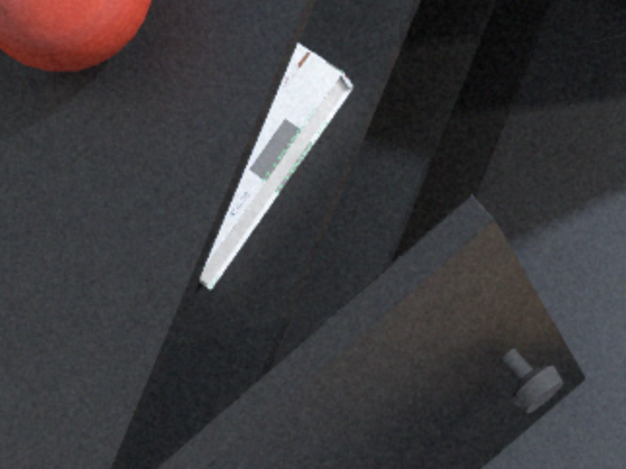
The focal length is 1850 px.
Compared with the spot at pixel (167, 328), is the spot at pixel (305, 144) closer to the camera?
Options: Yes | No
No
how far the spot at pixel (258, 175) from the spot at pixel (167, 328)
Options: 45.2 cm | 77.5 cm | 15.4 cm | 26.4 cm
15.4 cm
Measured from the camera, is the spot at pixel (382, 173) farther than the spot at pixel (123, 382)?
Options: Yes | No
Yes
What is the distance between the camera and the spot at pixel (454, 460)?
Options: 107.6 cm | 36.0 cm | 62.2 cm | 186.3 cm
107.6 cm
Determine whether the spot at pixel (452, 200) is positioned at a distance of less than 80 cm from the camera.
Options: No | Yes
No
If I'm looking through this camera, how far away is the spot at pixel (258, 175)?
Options: 9.0 cm | 19.2 cm | 87.9 cm | 41.1 cm
87.9 cm
